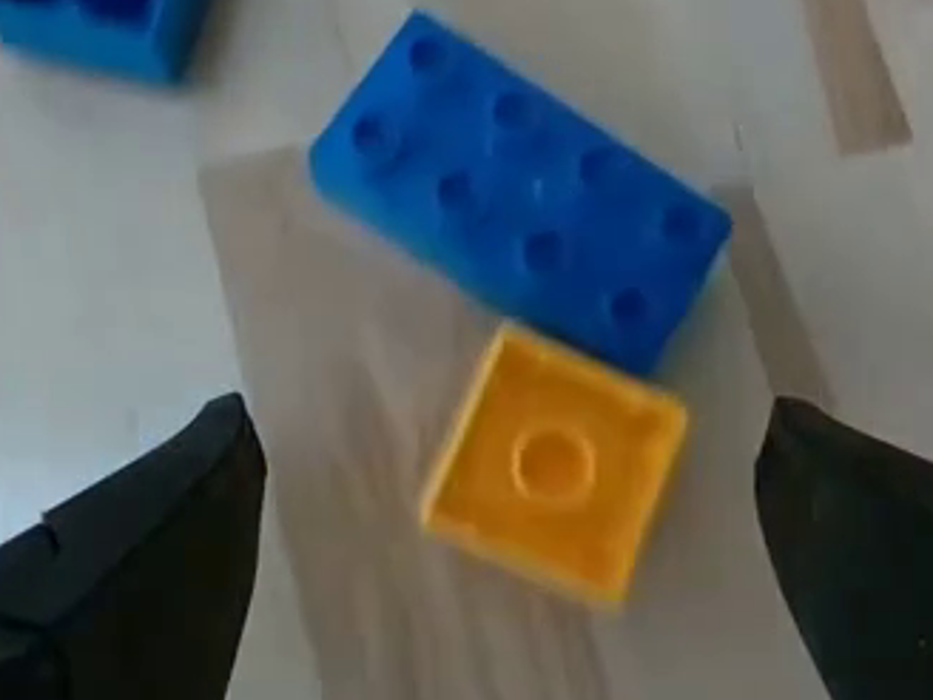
Relative to the wider blue brick at pixel column 484, row 177, is the square orange-yellow block at pixel column 567, row 433 up or down in the image? Return JSON.
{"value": "down"}
Is the square orange-yellow block at pixel column 567, row 433 more than 2 cm in width? Return JSON.
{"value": true}
Quick one: the wider blue brick at pixel column 484, row 177 wider than 1 cm? Return JSON.
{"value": true}
